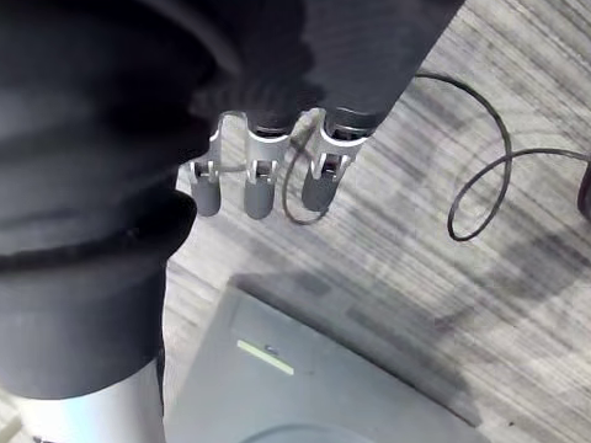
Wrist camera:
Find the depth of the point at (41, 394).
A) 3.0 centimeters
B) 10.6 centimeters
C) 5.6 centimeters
C
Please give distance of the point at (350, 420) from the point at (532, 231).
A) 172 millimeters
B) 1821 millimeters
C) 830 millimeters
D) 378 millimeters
D
